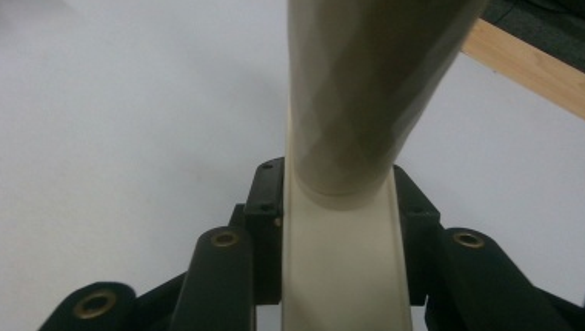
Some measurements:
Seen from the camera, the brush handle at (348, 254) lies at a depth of 7 centimeters.
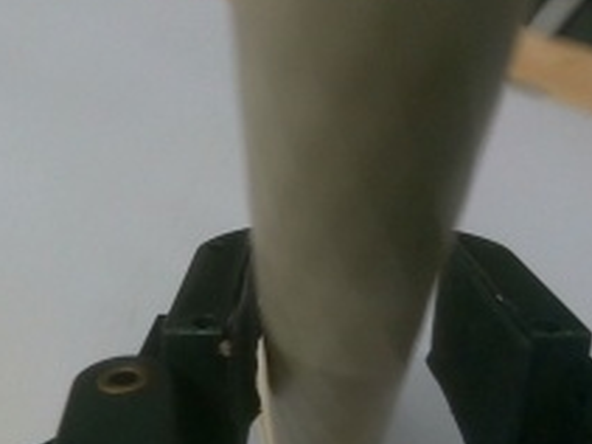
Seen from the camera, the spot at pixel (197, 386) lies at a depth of 8 centimeters.
